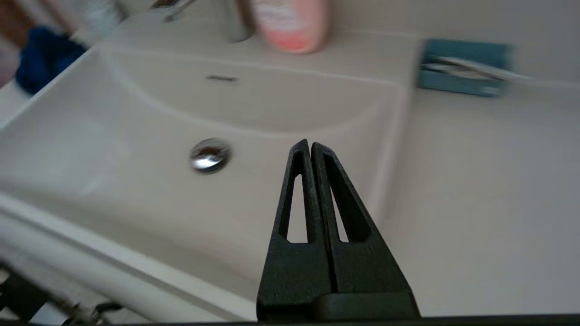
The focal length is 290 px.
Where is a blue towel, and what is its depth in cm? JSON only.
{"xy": [49, 53], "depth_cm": 57.7}
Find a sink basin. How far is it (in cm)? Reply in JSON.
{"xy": [97, 143], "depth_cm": 54.4}
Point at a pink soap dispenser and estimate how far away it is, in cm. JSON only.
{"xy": [291, 19], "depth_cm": 40.5}
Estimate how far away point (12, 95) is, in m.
0.60
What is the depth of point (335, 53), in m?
0.43
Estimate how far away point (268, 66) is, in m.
0.45
